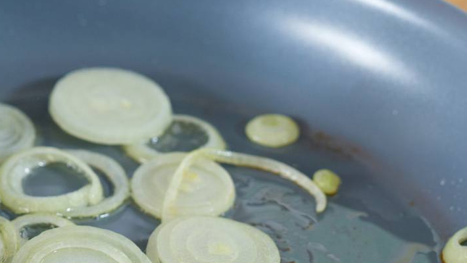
(1) Let me know the depth of the thin onion strip at (x=269, y=169). Tell me briefly.
Solution: The camera is 56.0 cm from the thin onion strip at (x=269, y=169).
(2) Is the spot at pixel (x=250, y=258) nearer to the point the photo was taken from than the spot at pixel (x=331, y=60)? Reply YES or NO.
Solution: YES
(3) Looking at this photo, what's the depth of the spot at pixel (x=387, y=225)? Tell me briefly.
Solution: 53.7 cm or so.
(4) How far is the thin onion strip at (x=269, y=169) from the spot at pixel (x=387, y=225)? Tell me briefly.
Solution: They're about 5.1 cm apart.
(5) Give me the range from the camera to the spot at pixel (x=427, y=147). Tell me briefly.
Solution: Looks like 56.3 cm.
(6) Can you estimate how far the spot at pixel (x=427, y=147) is from the spot at pixel (x=250, y=258)? Tell me briefly.
Solution: 10.2 cm or so.
